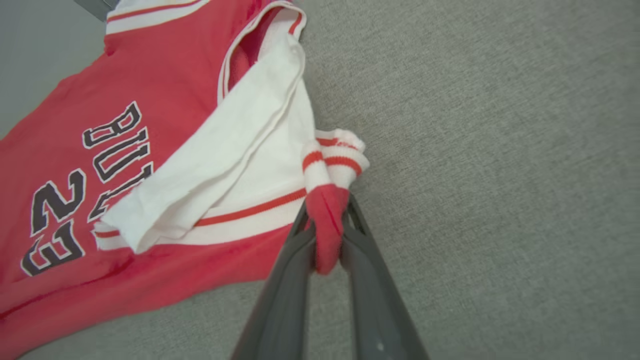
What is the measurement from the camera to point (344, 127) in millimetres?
140

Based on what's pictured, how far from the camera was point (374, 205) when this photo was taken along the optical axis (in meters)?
0.127

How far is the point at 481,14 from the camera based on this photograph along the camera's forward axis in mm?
136

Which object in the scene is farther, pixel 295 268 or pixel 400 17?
pixel 400 17

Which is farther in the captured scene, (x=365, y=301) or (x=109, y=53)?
(x=109, y=53)

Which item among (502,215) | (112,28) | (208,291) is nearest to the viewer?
(502,215)

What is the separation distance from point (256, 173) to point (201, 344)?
0.103m

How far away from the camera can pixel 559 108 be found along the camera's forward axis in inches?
4.50

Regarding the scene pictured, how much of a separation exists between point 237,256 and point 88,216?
0.128m

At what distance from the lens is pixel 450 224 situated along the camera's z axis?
0.379 ft

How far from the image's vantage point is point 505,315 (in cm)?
10.3

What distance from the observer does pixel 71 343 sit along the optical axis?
16.3 centimetres

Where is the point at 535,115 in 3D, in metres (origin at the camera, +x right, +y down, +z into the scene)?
(0.105, -0.032, 0.117)

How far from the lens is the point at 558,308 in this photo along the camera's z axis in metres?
0.097

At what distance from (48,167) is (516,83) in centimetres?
33.2

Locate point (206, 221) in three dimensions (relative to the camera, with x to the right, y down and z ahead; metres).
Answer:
(-0.058, 0.021, 0.127)

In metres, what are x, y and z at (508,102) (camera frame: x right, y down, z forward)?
(0.095, -0.039, 0.122)

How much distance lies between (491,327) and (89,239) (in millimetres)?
240

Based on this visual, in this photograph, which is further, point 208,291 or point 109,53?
point 109,53

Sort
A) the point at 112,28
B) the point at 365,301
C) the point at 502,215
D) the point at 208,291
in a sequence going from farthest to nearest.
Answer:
1. the point at 112,28
2. the point at 208,291
3. the point at 502,215
4. the point at 365,301

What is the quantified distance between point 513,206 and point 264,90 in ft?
0.418

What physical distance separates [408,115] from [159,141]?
0.159m

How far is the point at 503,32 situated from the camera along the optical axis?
13.0 centimetres
